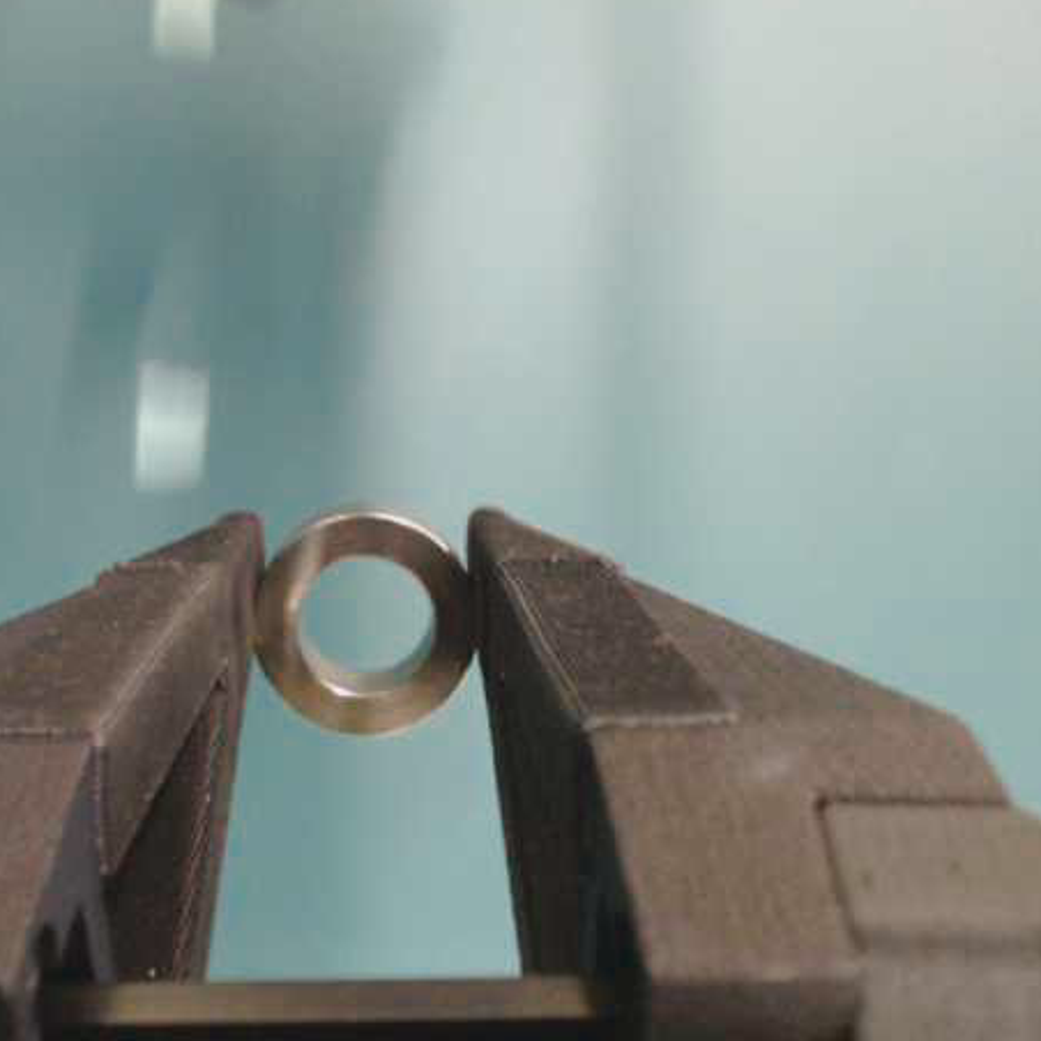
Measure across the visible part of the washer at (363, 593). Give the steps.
True span ≈ 2.4 cm
Endpoints: (363, 512), (363, 733)
Span in pixels = 733 - 512 = 221 px
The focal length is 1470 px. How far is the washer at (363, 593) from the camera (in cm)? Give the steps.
Distance from the camera = focal length * true span / span in pixels = 1470 * 2.4 / 221 = 16.0 cm
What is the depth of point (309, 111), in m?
0.296
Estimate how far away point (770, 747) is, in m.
0.082
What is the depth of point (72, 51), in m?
0.293
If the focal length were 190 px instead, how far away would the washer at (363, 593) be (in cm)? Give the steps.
Distance from the camera = focal length * true span / span in pixels = 190 * 2.4 / 221 = 2.1 cm
